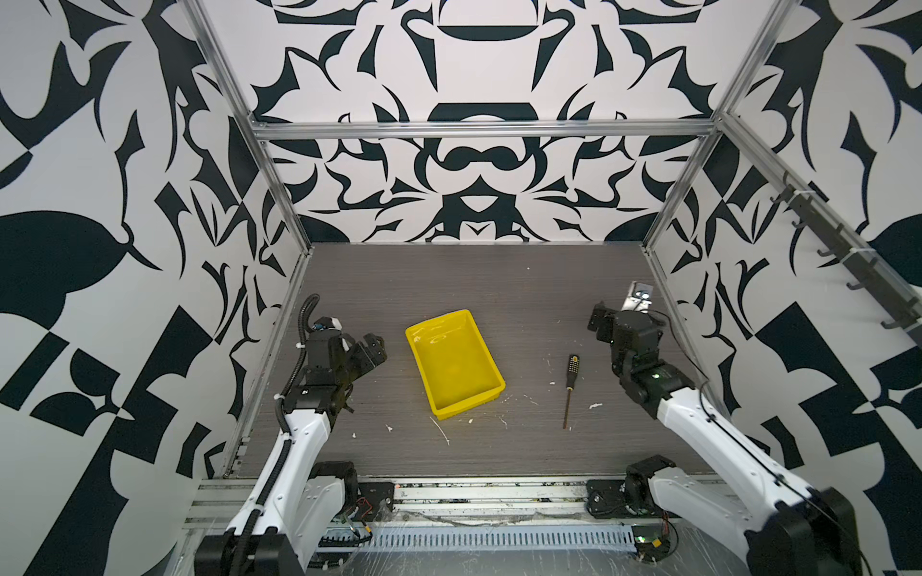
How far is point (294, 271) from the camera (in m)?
1.235
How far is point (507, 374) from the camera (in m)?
0.947
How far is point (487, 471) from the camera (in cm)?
79.5
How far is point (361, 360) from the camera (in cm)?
75.3
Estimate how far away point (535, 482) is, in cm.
78.7
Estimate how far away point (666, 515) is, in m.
0.733
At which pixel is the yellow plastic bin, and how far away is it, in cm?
(457, 370), 95.5 cm
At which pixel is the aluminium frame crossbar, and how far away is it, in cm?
(253, 129), 93.5 cm
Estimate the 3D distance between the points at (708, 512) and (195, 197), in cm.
108.1
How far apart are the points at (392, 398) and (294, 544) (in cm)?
43.6
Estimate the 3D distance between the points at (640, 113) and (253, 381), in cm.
124.4
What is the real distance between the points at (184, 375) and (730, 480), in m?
0.956
